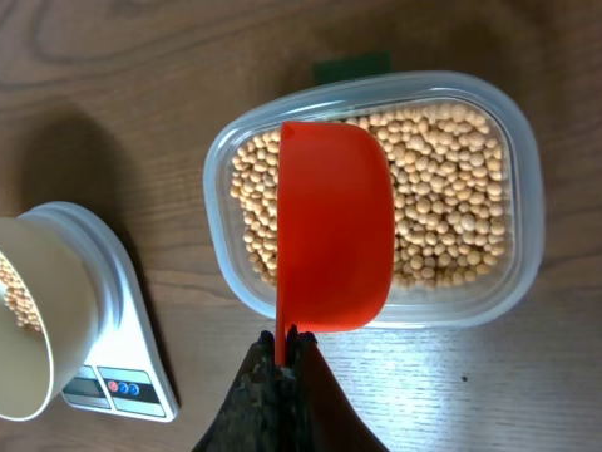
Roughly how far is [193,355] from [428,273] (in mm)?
235

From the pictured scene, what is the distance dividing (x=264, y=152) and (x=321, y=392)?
0.170 metres

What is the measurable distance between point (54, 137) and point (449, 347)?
36.6 centimetres

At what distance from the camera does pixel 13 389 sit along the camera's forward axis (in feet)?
1.082

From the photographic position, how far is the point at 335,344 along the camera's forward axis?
30.5 centimetres

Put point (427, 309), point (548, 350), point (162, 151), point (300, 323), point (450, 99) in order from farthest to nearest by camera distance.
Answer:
point (162, 151)
point (548, 350)
point (427, 309)
point (450, 99)
point (300, 323)

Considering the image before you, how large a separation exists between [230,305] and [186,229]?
0.236ft

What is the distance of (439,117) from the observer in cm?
18.9

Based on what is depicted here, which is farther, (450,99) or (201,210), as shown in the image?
(201,210)

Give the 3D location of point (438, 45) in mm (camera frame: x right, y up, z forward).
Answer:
(76, 100, 231)

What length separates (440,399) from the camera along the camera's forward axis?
11.29 inches

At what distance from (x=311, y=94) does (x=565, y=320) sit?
196 millimetres

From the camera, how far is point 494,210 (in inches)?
7.54

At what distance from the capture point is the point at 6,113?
1.198 feet

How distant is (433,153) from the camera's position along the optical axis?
7.84 inches

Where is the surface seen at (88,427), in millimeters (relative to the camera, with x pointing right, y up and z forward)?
(-244, -232, 448)

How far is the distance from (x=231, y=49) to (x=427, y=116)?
0.491ft

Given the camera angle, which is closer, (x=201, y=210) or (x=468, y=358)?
(x=468, y=358)

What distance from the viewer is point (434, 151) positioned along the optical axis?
0.653 feet

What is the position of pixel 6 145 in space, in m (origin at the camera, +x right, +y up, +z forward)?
(-0.289, 0.080, 0.376)

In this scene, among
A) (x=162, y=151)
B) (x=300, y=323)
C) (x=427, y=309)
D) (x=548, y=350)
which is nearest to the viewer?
(x=300, y=323)

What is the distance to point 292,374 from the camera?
78 mm

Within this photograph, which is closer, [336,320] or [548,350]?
[336,320]
